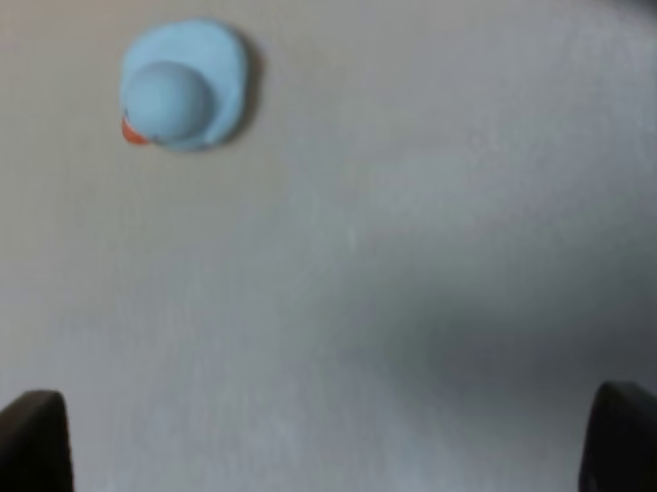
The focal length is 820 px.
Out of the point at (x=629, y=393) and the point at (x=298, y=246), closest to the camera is the point at (x=629, y=393).
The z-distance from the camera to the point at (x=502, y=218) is 349 mm.
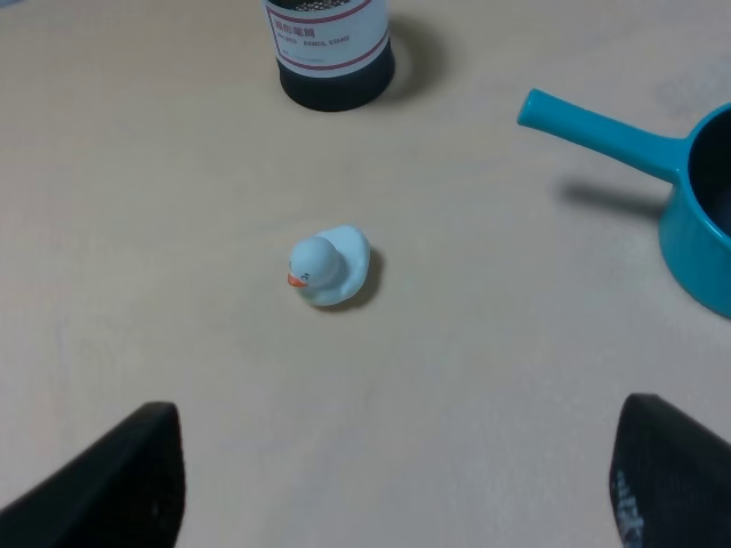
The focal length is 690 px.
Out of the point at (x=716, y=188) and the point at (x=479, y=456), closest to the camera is the point at (x=479, y=456).
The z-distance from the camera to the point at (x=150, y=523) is 95 mm.
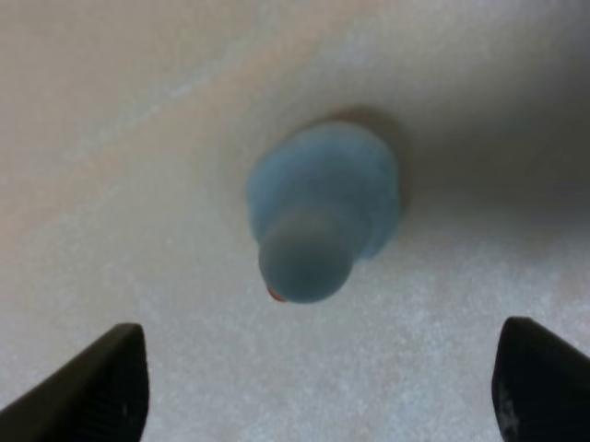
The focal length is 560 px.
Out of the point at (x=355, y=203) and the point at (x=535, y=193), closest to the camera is the point at (x=355, y=203).
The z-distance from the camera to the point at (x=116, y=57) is 172 mm.
